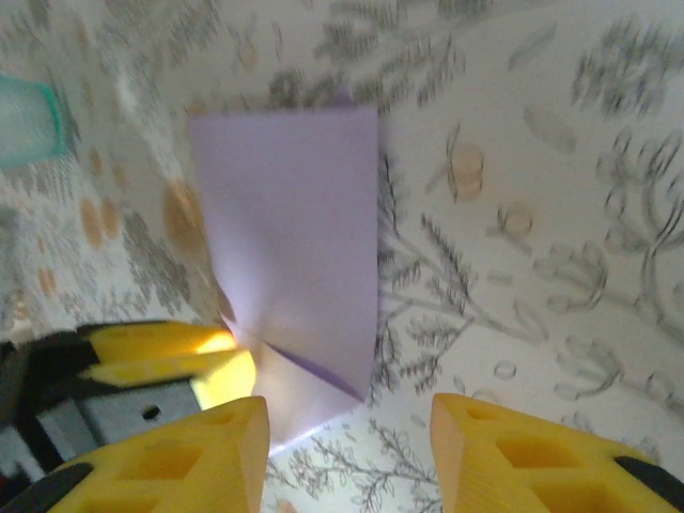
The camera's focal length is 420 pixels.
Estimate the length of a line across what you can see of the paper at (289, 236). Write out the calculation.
True size ~ 13.7 cm
Endpoints: (283, 113), (300, 436)
Size in the image = sqrt((300 - 283)**2 + (436 - 113)**2) = 323 px
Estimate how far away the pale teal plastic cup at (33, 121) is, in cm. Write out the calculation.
True size ~ 5.7 cm
Endpoints: (33, 82), (33, 161)
Size in the image = 161 - 82 = 79 px
Distance = focal length * true size / size in the image = 420 * 5.7 / 79 = 30.3 cm
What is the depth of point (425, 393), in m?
0.136
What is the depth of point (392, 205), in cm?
12.9
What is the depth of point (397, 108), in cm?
12.1
